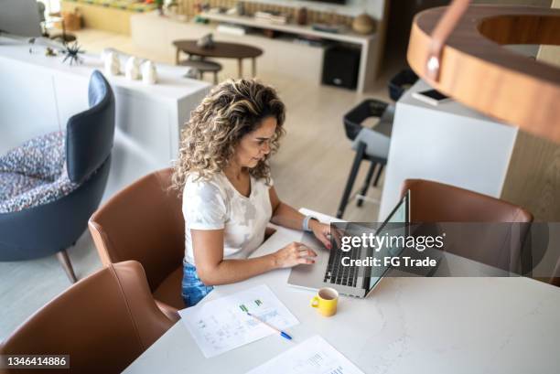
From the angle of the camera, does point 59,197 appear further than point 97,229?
Yes

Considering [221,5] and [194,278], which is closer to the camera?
[194,278]

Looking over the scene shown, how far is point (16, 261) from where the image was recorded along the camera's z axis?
2904mm

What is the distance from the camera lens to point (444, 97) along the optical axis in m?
2.94

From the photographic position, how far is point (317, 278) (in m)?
1.73

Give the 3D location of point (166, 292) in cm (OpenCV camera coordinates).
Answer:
(-46, 43, 204)

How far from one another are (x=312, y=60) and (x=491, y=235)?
4535mm

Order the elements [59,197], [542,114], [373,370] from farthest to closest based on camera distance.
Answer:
[59,197] > [373,370] > [542,114]

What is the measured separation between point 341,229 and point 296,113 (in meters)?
3.51

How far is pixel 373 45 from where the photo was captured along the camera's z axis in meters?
6.25

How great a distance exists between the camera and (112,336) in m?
1.49

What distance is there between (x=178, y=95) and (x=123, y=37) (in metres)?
5.62

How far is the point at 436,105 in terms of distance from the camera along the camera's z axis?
2.86 metres

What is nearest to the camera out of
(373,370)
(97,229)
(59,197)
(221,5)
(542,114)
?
(542,114)

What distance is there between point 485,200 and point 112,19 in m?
7.26

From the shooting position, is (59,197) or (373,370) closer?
(373,370)

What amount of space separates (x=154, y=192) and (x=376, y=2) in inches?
203

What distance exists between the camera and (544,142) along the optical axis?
273cm

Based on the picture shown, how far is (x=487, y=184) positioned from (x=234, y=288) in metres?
1.79

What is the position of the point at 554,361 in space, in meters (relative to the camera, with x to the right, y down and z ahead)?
(0.80, 0.51, 1.46)

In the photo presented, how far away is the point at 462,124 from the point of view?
2762mm

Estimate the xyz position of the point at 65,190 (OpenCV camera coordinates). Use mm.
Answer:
(-1099, 19, 2557)

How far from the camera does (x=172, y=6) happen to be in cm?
753
